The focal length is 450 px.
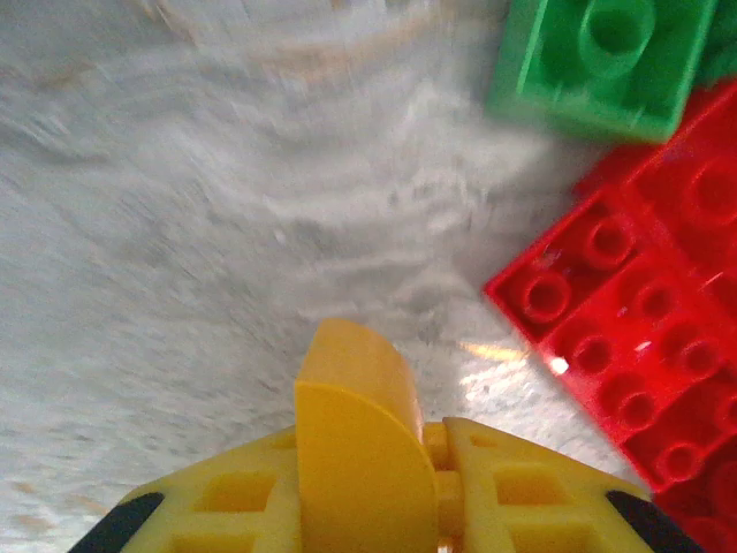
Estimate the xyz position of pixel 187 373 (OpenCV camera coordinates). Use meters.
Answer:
(-0.045, 0.023, 0.108)

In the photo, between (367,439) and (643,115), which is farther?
(643,115)

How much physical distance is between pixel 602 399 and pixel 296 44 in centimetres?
10.1

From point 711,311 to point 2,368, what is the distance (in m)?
0.156

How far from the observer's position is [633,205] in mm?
86

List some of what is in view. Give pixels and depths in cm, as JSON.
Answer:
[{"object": "worktop", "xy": [173, 230], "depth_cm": 10.3}, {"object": "yellow-orange lego", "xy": [346, 403], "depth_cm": 6.1}]

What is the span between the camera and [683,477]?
0.097 m

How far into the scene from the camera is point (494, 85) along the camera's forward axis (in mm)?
98

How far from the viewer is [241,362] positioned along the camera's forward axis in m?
0.108

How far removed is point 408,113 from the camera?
10.2 centimetres

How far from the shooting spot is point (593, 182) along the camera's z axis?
0.318 feet

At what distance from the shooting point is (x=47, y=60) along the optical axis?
95mm

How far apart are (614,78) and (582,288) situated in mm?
42

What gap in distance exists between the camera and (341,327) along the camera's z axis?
3.36 inches

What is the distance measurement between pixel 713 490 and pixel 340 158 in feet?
0.390

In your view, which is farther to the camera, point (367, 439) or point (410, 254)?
point (410, 254)

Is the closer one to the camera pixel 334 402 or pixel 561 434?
pixel 334 402

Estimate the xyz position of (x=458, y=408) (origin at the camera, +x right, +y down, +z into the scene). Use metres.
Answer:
(0.021, 0.033, 0.114)
